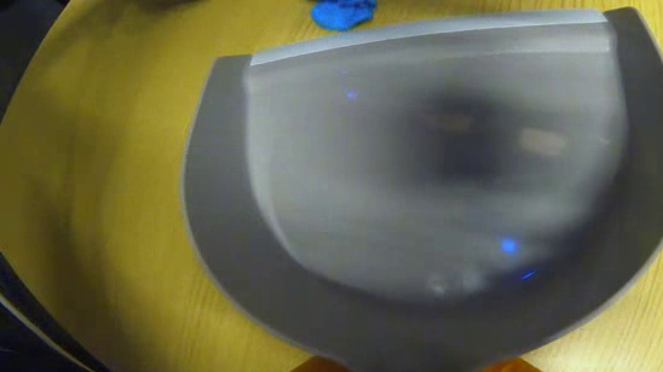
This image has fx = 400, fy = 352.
So how far away from us is the spot at (x=395, y=184) in this picture? Close to 0.153 m.
What depth would a depth sensor at the camera report for the spot at (x=513, y=371)? It's roughly 0.098 m from the lens.
For this image, determine the depth of the dustpan at (x=437, y=164). The camera is 0.147 m from the dustpan at (x=437, y=164).
